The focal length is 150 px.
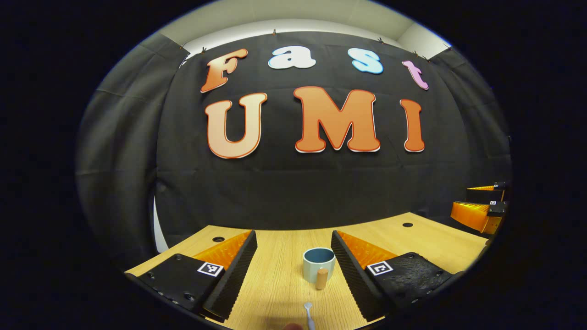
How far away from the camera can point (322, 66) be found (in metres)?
0.519

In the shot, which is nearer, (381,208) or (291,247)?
(291,247)

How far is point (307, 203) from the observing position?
0.627 metres

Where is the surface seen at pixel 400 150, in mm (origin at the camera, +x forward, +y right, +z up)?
(572, 521, 101)

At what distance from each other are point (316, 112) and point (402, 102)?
18.26 inches

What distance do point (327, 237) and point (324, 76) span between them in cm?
81.6

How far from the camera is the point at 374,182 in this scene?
23.65 inches

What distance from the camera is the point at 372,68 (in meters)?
0.503

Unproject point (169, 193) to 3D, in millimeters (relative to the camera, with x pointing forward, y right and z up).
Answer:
(578, -672, -154)

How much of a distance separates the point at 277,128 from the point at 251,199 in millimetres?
369

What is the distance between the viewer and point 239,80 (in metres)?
0.535

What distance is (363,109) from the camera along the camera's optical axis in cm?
54.9

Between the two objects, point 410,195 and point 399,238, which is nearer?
point 399,238

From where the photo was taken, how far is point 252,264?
0.372 metres

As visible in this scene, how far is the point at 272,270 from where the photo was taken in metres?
0.344

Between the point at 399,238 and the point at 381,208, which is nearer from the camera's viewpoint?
the point at 399,238

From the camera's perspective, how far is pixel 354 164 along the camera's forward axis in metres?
0.596

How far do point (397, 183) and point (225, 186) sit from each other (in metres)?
0.837

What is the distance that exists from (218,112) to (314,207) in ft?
2.155

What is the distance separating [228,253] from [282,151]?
20.74 inches

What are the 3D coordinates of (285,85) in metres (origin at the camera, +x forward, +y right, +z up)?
(0.541, -0.032, 0.410)
